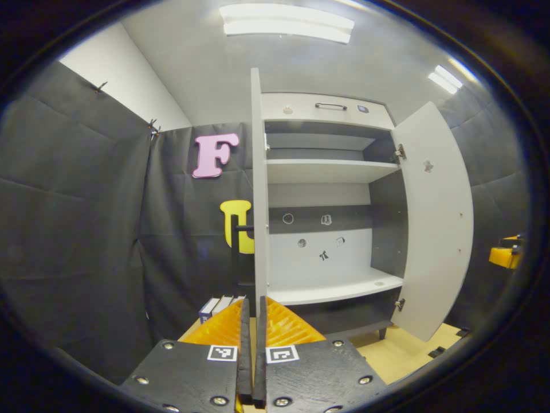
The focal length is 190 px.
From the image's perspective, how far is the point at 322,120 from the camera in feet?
1.662

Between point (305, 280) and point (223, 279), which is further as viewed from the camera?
point (223, 279)

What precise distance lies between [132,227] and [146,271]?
0.309 metres

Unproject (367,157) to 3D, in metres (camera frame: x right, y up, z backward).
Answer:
(0.428, 0.251, -0.735)

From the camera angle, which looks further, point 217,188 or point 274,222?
point 217,188

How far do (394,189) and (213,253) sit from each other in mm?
903

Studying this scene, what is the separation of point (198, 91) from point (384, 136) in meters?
1.953

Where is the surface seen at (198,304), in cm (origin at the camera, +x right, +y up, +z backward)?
(-42.9, -65.7, -85.8)

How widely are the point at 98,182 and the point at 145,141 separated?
49.8 cm

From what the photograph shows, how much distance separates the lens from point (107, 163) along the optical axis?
0.700 metres

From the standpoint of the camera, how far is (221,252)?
35.40 inches

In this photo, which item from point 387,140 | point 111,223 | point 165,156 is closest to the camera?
point 387,140

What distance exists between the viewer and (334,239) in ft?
2.352

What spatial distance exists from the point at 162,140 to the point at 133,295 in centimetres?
116.0

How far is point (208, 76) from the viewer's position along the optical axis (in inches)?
54.07

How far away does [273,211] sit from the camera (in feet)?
2.277

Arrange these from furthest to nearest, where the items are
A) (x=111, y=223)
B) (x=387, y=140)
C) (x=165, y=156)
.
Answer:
1. (x=165, y=156)
2. (x=111, y=223)
3. (x=387, y=140)

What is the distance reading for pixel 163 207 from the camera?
2.910 ft

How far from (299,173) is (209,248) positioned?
25.32 inches

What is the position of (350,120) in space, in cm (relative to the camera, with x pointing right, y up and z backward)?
(25.8, 31.8, -50.9)

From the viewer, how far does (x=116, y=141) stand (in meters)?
0.757

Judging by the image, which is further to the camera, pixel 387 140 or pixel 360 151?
pixel 360 151

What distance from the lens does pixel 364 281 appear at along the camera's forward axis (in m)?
0.578
